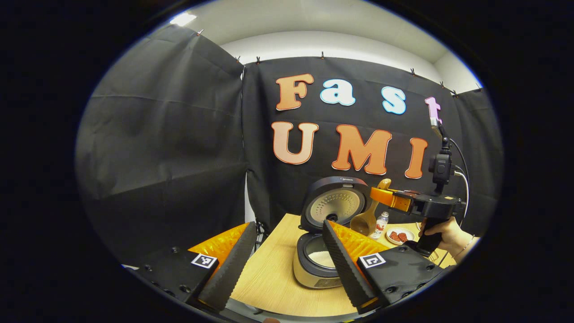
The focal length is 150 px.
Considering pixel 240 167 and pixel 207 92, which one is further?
pixel 240 167

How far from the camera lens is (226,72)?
0.700 metres

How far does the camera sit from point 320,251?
1.408ft

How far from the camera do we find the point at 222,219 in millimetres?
769

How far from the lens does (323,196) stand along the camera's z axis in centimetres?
36.5

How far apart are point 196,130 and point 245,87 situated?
1.857 ft

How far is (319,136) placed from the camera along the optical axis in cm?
79.7

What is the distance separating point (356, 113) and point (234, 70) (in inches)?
35.12

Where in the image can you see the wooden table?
(273, 273)

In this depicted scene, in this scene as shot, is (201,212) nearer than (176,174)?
No

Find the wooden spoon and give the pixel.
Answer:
(368, 215)

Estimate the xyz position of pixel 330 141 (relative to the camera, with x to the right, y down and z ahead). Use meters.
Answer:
(0.240, -0.139, 0.784)

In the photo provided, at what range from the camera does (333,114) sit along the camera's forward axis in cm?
76.3

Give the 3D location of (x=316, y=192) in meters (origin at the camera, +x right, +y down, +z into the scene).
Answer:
(0.073, 0.087, 0.356)

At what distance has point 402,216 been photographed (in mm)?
691

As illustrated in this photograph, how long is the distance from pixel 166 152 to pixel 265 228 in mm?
1018

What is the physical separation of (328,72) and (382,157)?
0.699 meters

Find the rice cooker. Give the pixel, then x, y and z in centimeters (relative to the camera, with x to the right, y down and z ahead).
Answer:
(319, 251), at (11.6, 37.6, 42.8)

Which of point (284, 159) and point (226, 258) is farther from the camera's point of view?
point (284, 159)

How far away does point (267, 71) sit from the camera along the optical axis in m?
0.834
